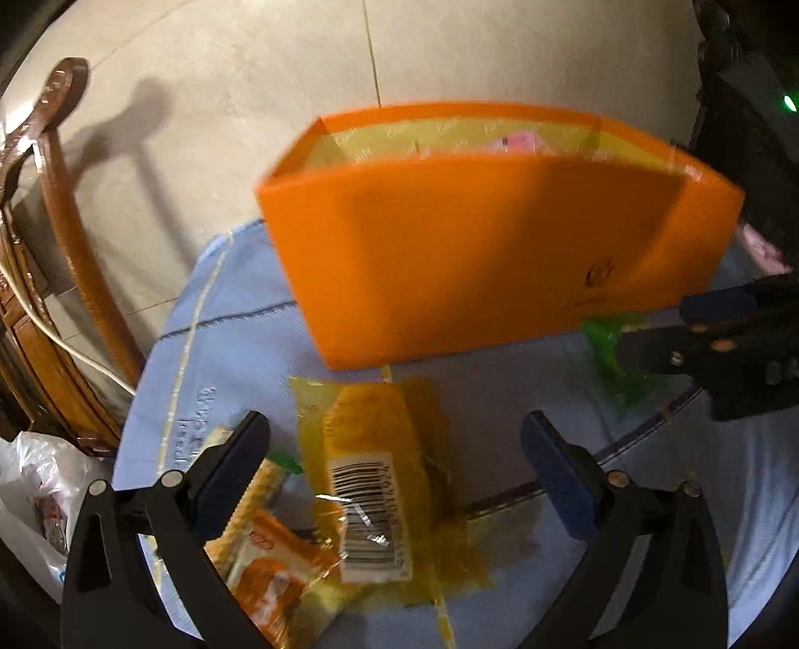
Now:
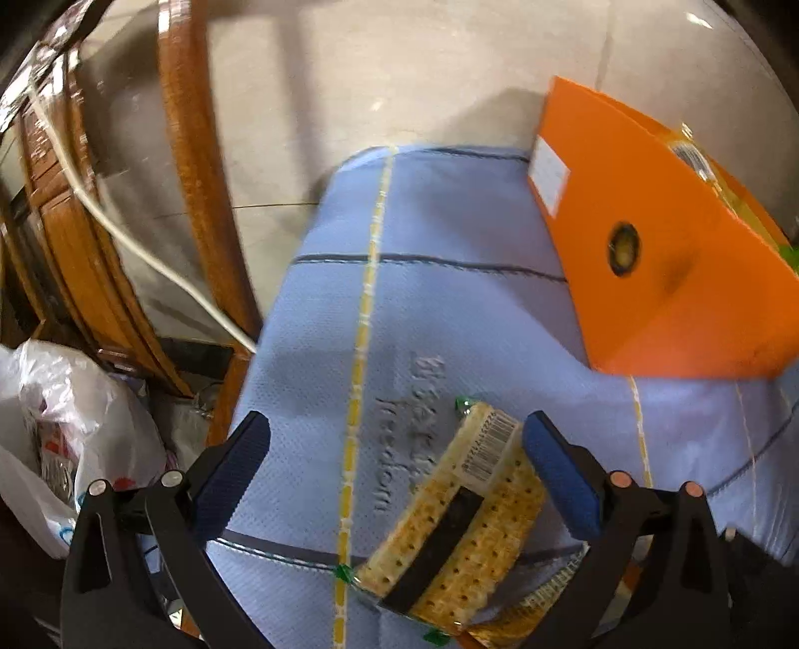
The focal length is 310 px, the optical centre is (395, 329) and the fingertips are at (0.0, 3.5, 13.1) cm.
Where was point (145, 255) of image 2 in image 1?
[84, 359]
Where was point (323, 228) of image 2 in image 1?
[175, 312]
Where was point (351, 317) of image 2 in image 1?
[174, 372]
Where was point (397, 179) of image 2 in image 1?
[228, 258]
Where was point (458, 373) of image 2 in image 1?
[223, 394]
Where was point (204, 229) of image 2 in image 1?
[106, 331]
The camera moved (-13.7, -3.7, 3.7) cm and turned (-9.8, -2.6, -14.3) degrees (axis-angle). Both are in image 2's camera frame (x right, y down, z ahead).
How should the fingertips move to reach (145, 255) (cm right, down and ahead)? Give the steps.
Match in image 1: (84, 359)
Lens distortion: too large to triangulate
Depth by eye ≈ 16.2 cm
Right of the camera ≈ -17.8 cm
Down from the camera ≈ -5.3 cm
From the fingertips = (right, down, depth) - fingertips = (-17.8, -5.3, 16.2) - (0.0, 3.5, 13.1) = (-17.8, -8.8, 3.1) cm
Between the fingers? no
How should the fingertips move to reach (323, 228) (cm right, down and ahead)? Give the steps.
Match in image 1: (175, 312)
Lens distortion: too large to triangulate
Depth by eye ≈ 20.6 cm
Right of the camera ≈ -5.1 cm
Down from the camera ≈ -7.1 cm
From the fingertips = (right, down, depth) - fingertips = (-5.1, -7.1, 20.6) - (0.0, 3.5, 13.1) = (-5.1, -10.6, 7.5) cm
Between the fingers? no
